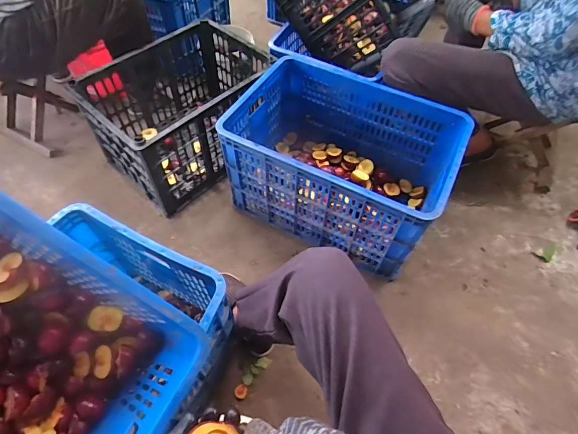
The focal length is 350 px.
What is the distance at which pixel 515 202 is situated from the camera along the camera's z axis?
1106mm

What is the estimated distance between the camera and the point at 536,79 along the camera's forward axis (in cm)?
86.3

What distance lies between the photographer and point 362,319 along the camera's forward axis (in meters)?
0.434

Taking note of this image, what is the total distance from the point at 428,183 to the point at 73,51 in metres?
1.126

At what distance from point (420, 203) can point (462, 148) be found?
0.273 metres

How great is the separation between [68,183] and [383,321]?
1139mm

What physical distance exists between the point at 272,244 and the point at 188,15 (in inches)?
34.88

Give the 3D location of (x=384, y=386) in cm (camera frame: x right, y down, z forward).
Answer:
(11.4, 20.2, 41.7)

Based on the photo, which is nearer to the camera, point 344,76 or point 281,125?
point 344,76

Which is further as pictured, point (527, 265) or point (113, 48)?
point (113, 48)

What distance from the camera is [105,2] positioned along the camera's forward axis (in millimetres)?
948

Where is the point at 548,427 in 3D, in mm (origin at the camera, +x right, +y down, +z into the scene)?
(556, 451, 749)

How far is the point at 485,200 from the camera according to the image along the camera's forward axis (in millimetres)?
1119

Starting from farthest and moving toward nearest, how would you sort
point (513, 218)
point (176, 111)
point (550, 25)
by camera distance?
point (176, 111) → point (513, 218) → point (550, 25)

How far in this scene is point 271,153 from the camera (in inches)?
31.55

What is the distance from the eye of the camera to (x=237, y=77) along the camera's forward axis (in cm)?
117.8

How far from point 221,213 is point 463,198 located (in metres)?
0.794

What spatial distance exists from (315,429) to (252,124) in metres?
0.791

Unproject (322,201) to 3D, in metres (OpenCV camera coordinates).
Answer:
(0.080, -0.037, 0.839)

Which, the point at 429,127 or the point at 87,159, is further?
the point at 87,159

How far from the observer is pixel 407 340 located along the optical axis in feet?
2.822

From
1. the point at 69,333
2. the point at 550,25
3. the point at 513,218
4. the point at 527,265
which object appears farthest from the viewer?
the point at 513,218

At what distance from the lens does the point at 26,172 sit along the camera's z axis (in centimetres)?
112.9
